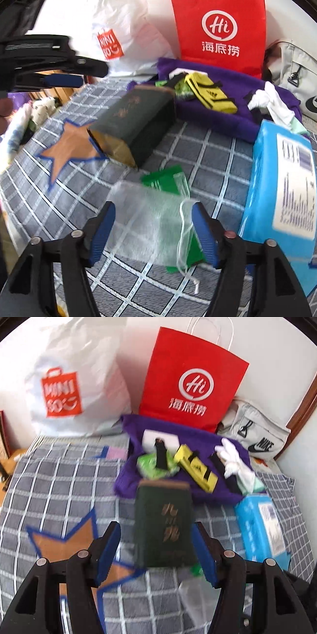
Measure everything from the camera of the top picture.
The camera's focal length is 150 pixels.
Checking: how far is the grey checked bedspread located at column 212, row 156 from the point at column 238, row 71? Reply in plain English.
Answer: The distance is about 26.7cm.
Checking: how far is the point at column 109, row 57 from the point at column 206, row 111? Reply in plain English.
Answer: The distance is about 33.2cm.
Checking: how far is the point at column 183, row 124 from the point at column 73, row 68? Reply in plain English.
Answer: The distance is about 18.9cm.
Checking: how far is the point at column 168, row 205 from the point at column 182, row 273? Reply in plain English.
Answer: The distance is about 8.2cm.
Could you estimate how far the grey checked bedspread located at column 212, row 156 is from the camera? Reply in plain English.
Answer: The grey checked bedspread located at column 212, row 156 sits about 20.3cm away.
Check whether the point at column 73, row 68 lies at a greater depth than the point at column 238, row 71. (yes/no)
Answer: no
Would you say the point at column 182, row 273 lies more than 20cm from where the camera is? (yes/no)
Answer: no
